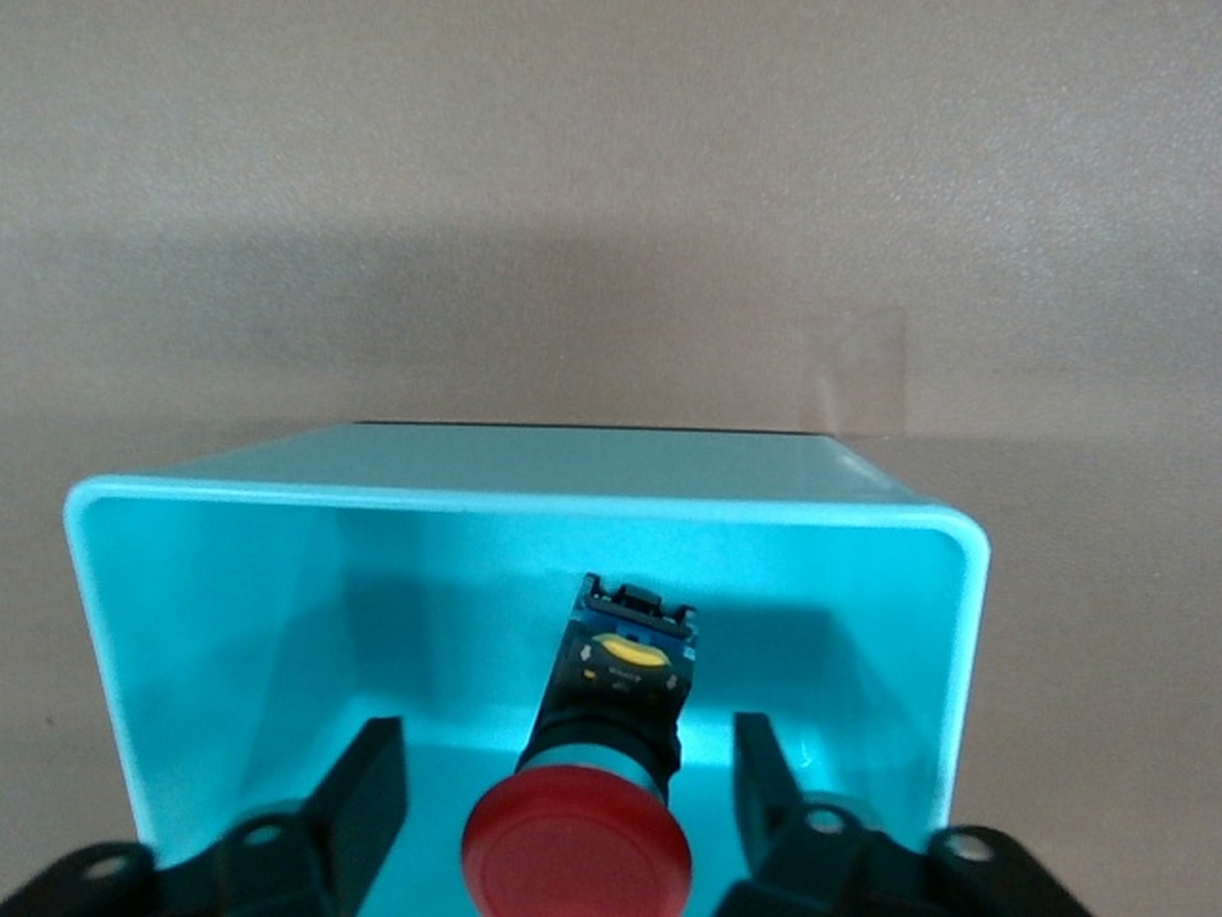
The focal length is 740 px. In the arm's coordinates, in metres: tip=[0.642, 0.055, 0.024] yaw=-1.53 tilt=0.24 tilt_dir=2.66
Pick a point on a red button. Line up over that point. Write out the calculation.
Red button: at (577, 853)
Going straight down, the gripper lands at: (593, 662)
Gap right in the image ≈ 0.011 m, ignoring height (the point only appears left of the landing spot because of the viewpoint)
Gap up in the image ≈ 0.016 m, ignoring height (the point only appears below the landing spot because of the viewpoint)
Image right, in the arm's axes = (cos(yaw), sin(yaw)) = (cos(-1.53), sin(-1.53)) = (0.041, -0.999)
Image up, in the arm's axes = (-sin(yaw), cos(yaw)) = (0.999, 0.041)
Move = gap right * image right + gap up * image up = 0.011 * (0.041, -0.999) + 0.016 * (0.999, 0.041) = (0.016, -0.010) m
New position = tip + move = (0.642, 0.055) + (0.016, -0.010) = (0.658, 0.045) m
Length of the move = sqrt(0.016^2 + (-0.010)^2) = 0.019 m
Lined up to begin with (within 0.02 m)? 0.019 < 0.02, so yes
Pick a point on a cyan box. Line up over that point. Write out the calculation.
Cyan box: at (518, 493)
Going straight down, the gripper lands at: (593, 662)
Gap right in the image ≈ 0.001 m
Gap up in the image ≈ 0.070 m
Image right, in the arm's axes = (cos(yaw), sin(yaw)) = (cos(-1.53), sin(-1.53)) = (0.041, -0.999)
Image up, in the arm's axes = (-sin(yaw), cos(yaw)) = (0.999, 0.041)
Move = gap right * image right + gap up * image up = 0.001 * (0.041, -0.999) + 0.070 * (0.999, 0.041) = (0.070, 0.002) m
New position = tip + move = (0.642, 0.055) + (0.070, 0.002) = (0.712, 0.057) m
Length of the move = sqrt(0.070^2 + 0.002^2) = 0.070 m
Lined up to begin with (within 0.02 m)? 0.070 >= 0.02, so no
